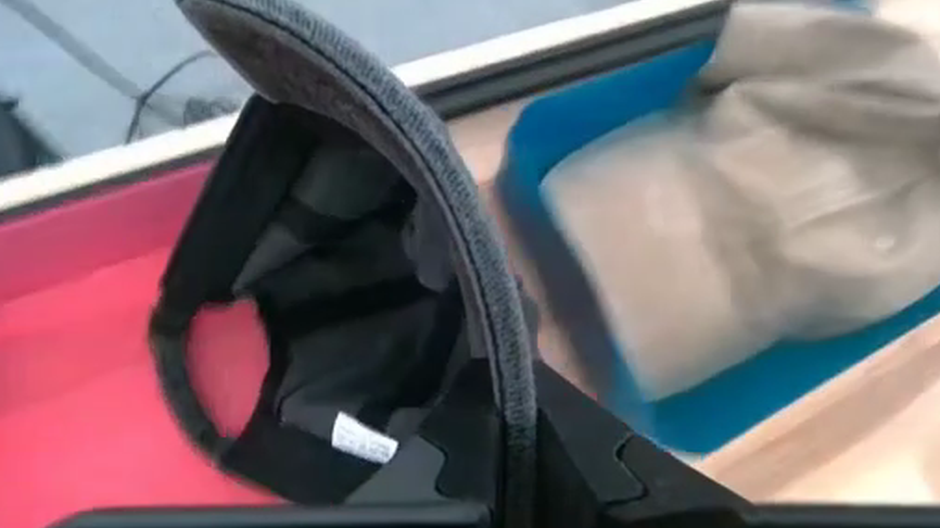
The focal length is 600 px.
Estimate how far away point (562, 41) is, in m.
0.35
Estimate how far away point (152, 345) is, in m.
0.28
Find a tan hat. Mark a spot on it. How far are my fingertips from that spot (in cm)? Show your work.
Where the fingertips would meet: pixel (509, 392), depth ≈ 11.0 cm
Tan hat: pixel (772, 213), depth ≈ 29.4 cm
Forward = object depth - fingertip depth = 29.4 - 11.0 = 18.4 cm
Right of the fingertips ≈ 14.7 cm
Down from the fingertips ≈ -5.6 cm
Distance = √(forward² + right² + down²) = √(18.4² + 14.7² + (-5.6)²) = 24.2 cm
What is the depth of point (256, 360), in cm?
30.0
